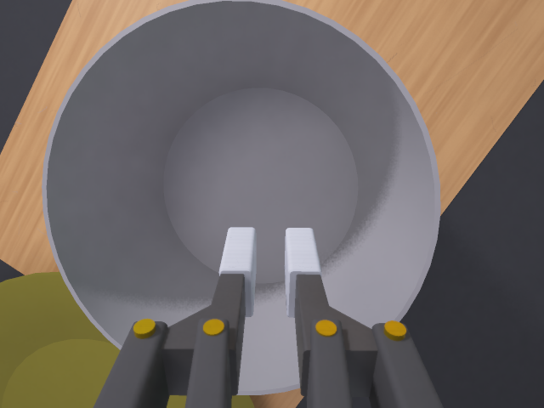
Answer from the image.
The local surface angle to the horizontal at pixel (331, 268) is 71°.
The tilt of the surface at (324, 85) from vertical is 17°.
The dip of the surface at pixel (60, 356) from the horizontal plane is 0°.
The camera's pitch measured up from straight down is 11°.
